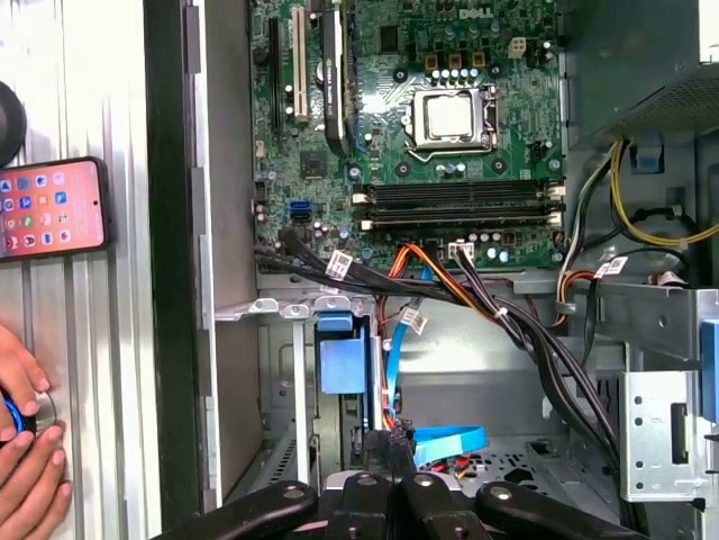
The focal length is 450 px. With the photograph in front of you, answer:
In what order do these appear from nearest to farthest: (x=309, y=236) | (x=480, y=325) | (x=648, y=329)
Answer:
1. (x=648, y=329)
2. (x=309, y=236)
3. (x=480, y=325)

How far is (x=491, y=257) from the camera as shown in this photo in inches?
13.56

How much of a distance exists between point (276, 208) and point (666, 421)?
287 mm

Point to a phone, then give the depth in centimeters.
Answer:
(51, 207), 37.5 centimeters

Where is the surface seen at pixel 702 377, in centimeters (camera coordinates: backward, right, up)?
(-20.1, 15.7, -4.7)

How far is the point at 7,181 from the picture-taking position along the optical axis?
378 mm

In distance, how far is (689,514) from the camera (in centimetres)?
20.9

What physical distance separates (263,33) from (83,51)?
0.544 feet

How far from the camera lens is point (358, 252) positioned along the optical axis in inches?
13.97

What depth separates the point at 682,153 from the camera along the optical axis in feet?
1.152

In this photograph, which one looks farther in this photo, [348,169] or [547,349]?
[348,169]

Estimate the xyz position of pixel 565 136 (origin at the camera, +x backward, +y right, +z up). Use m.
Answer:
(-0.356, 0.166, 0.111)

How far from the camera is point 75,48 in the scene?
1.263 feet

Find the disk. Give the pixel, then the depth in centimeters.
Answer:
(343, 362), 21.7 centimeters

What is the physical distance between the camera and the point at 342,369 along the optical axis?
217mm

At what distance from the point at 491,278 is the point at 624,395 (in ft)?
0.531

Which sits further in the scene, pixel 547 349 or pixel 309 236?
pixel 309 236

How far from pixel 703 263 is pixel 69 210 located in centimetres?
50.8

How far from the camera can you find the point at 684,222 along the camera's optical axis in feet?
1.145
